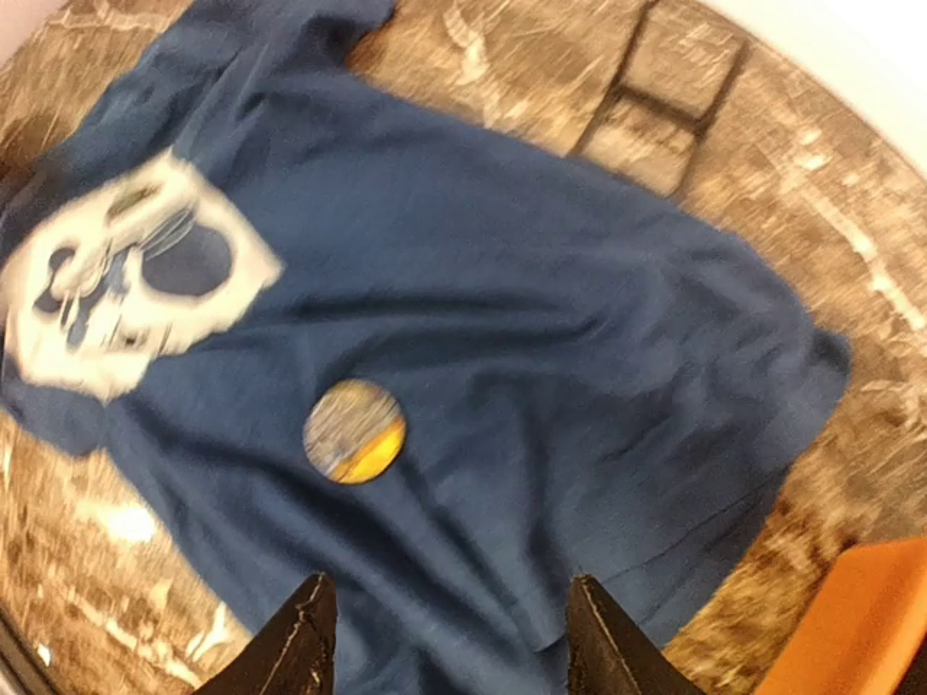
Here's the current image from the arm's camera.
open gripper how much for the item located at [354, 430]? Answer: 4.5 centimetres
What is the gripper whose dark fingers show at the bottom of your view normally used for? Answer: It is used for grasping and holding objects so they can be picked up and moved.
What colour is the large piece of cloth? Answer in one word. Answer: Blue
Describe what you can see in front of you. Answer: A crumpled blue cloth, which looks like a garment, is spread over a brown, marble-patterned surface. On it are a small round disc that is part greyish and part yellow, and a pale printed design on the left side. Two dark gripper fingers reach in from the bottom, and part of an orange object shows at the lower right.
